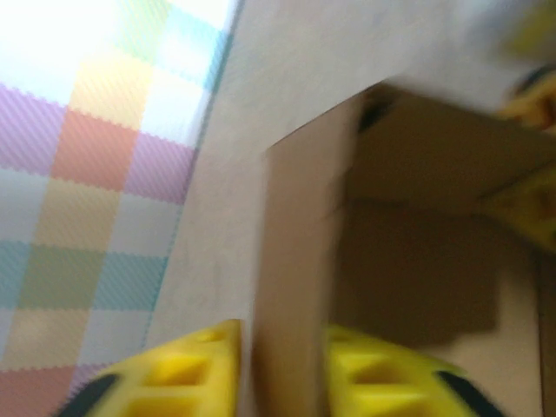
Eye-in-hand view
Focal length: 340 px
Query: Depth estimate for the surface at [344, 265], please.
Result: That's 0.127 m.
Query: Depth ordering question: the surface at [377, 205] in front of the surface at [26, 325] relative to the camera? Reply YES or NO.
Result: YES
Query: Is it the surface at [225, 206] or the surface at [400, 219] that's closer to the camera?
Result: Looks like the surface at [400, 219].
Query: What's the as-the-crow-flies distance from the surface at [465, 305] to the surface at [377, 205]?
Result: approx 0.056 m
